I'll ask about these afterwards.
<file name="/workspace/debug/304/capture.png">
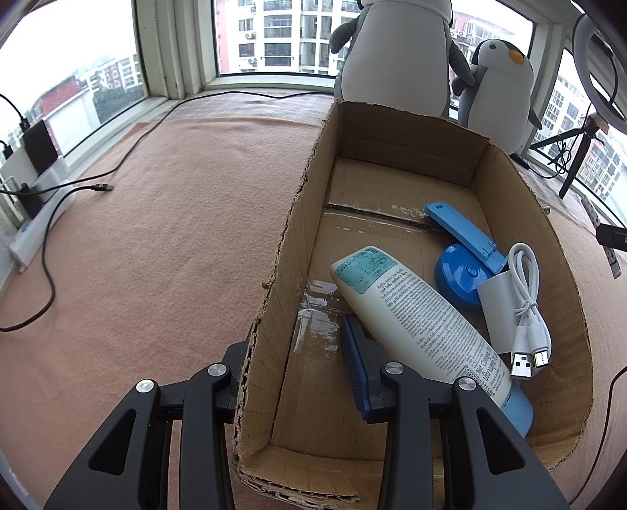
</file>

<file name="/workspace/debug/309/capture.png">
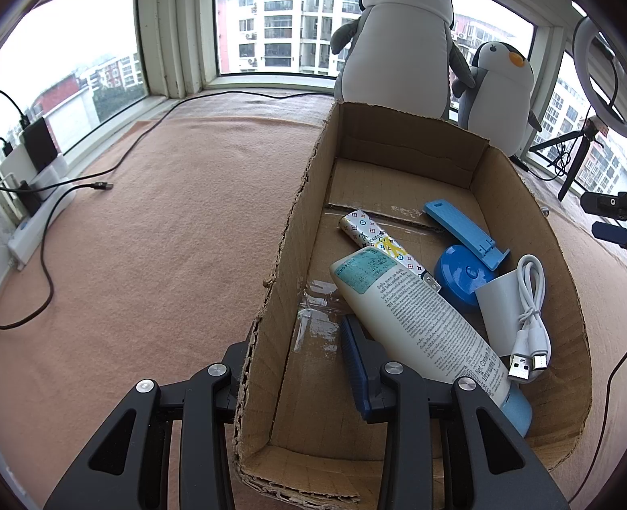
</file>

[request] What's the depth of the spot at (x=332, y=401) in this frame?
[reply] approximately 0.105 m
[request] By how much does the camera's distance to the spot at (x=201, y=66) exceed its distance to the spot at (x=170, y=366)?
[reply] approximately 0.257 m
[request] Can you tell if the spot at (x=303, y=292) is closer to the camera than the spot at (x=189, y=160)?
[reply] yes
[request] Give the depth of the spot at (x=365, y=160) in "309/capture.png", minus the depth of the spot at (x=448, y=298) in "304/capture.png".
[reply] 0.092 m
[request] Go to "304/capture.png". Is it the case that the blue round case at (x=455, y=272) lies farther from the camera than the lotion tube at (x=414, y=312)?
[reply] yes
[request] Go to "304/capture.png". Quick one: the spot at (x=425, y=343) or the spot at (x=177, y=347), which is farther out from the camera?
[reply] the spot at (x=177, y=347)
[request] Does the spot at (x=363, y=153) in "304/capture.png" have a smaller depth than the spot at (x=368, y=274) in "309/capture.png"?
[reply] no
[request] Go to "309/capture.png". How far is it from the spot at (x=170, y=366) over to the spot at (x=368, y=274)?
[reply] approximately 0.119 m
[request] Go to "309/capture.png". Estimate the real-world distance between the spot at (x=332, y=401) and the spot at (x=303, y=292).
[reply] approximately 0.062 m
